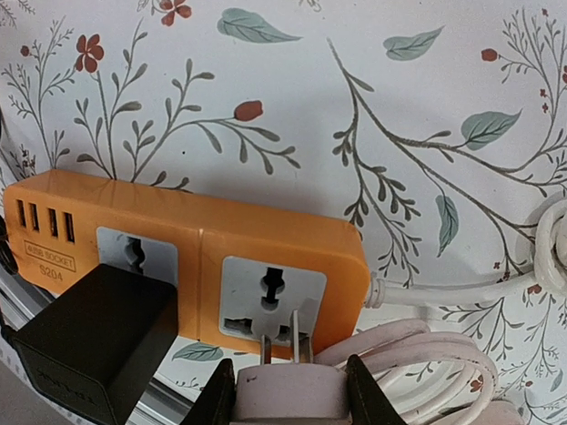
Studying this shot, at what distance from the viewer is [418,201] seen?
0.382 ft

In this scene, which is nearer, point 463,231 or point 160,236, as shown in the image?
point 160,236

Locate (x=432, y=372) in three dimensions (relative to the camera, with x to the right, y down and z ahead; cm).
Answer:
(8.3, 8.9, 14.3)

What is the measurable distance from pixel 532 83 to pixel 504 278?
0.301 ft

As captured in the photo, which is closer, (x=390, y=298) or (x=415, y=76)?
(x=415, y=76)

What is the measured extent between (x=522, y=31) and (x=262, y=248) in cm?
13.9

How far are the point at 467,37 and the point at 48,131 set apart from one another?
19.4 cm

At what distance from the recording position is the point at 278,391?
69 millimetres

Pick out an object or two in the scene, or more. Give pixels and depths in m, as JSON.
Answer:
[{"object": "free socket", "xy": [271, 305], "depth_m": 0.103}, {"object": "black adapter", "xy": [86, 350], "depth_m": 0.064}, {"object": "white plug", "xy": [287, 389], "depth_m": 0.069}]

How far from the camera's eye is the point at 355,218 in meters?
0.121

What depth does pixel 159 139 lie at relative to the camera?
11.8 cm

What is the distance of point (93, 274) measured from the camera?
9.6 centimetres

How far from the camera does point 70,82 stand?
0.113m

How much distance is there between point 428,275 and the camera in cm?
12.5

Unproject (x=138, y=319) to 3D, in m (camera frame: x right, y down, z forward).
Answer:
(-0.043, 0.032, 0.082)

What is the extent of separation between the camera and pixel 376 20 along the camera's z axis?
0.318ft

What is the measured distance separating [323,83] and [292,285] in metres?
0.072
